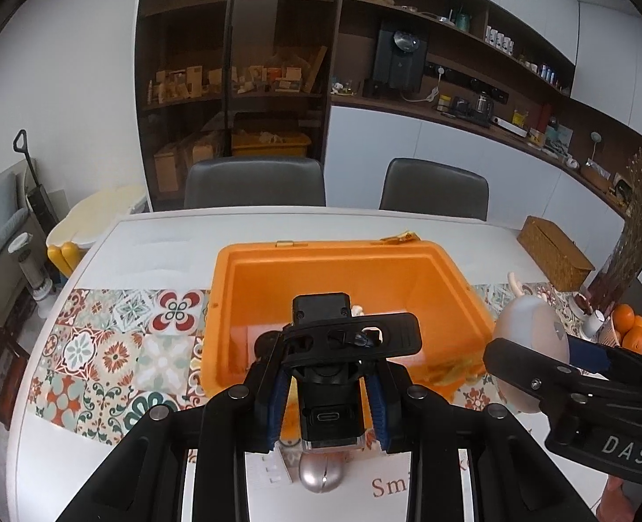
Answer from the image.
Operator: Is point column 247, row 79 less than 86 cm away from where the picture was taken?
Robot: no
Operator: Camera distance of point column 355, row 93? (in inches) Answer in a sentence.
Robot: From the lens, point column 355, row 93 is about 44.0 in away.
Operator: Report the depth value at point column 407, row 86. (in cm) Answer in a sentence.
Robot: From where the picture was taken, point column 407, row 86 is about 118.1 cm away.
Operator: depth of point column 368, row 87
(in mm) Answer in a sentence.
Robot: The camera is separated from point column 368, row 87 by 1089 mm.
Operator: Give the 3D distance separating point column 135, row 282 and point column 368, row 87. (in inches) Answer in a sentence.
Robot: The segment joining point column 135, row 282 and point column 368, row 87 has a length of 48.5 in.
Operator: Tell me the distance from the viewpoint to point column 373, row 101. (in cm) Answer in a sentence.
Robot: Point column 373, row 101 is at a depth of 99.9 cm.
